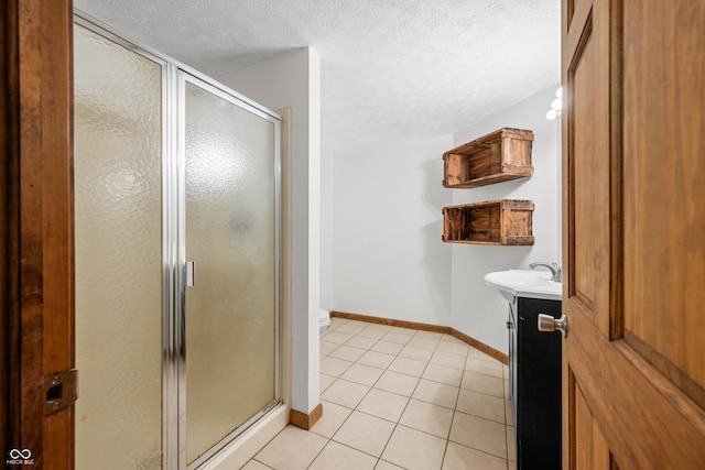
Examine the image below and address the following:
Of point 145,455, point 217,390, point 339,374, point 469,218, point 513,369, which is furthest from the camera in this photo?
point 469,218

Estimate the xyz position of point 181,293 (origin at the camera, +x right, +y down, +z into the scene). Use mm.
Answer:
(-729, 249, 1202)

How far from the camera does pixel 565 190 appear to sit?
2.74 feet

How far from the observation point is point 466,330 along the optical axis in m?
2.97

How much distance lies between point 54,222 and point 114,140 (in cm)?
70

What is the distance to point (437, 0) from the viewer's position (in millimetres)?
1363

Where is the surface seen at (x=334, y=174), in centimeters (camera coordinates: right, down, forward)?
(-25, -84, 390)

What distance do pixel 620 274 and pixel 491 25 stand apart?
163cm

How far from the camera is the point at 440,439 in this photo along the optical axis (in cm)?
160

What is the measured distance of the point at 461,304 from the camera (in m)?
3.04

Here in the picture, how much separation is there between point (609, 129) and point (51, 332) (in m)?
0.98

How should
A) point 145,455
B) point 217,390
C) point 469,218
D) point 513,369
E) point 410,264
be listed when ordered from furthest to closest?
point 410,264, point 469,218, point 513,369, point 217,390, point 145,455

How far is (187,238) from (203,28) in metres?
1.19

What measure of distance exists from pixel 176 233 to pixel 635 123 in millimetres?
1400

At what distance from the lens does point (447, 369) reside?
2.42 metres

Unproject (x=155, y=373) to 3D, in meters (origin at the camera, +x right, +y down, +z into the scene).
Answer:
(-0.78, 0.55, 1.11)

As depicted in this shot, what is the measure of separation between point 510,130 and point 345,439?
246 centimetres

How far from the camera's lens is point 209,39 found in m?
1.63

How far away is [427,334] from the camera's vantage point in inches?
128

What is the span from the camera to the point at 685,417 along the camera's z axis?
294mm

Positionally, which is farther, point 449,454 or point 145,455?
point 449,454

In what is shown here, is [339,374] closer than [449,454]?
No

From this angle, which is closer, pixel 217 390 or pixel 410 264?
pixel 217 390
